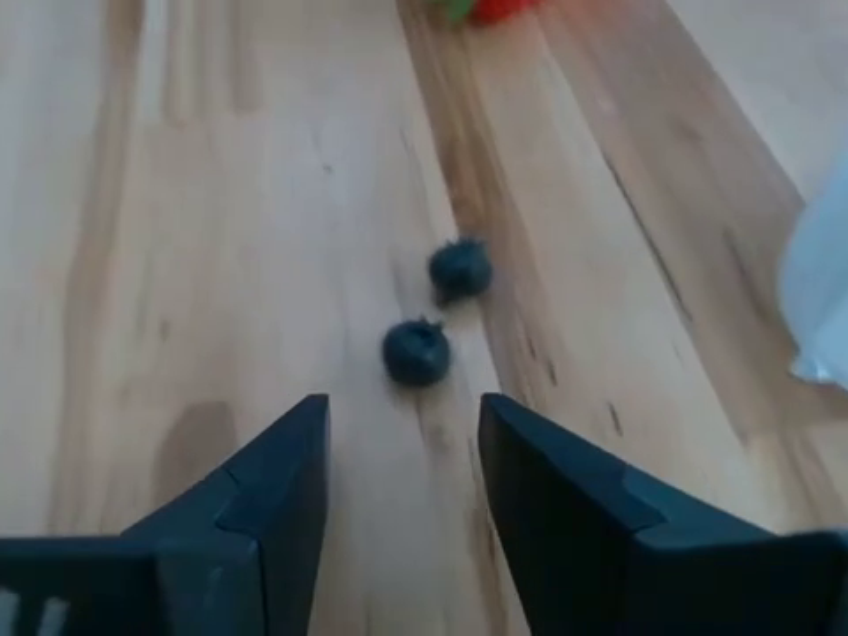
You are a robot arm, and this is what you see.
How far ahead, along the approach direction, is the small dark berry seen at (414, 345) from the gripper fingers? About 1.5 cm, forward only.
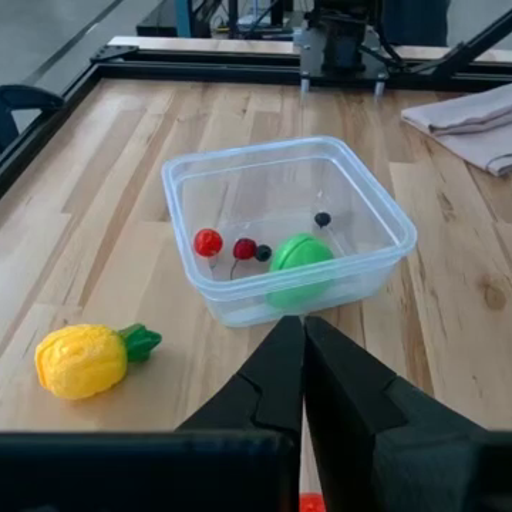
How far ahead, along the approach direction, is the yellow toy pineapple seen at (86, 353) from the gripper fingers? About 15.6 cm, forward only.
